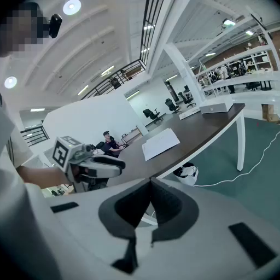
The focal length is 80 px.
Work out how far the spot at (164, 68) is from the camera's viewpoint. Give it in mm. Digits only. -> 3788
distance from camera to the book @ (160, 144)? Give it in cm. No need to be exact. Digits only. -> 56
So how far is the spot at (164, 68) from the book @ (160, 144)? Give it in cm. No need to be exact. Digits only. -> 550
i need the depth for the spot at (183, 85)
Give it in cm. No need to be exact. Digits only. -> 480
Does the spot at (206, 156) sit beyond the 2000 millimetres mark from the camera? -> No.
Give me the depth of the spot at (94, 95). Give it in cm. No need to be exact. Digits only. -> 414
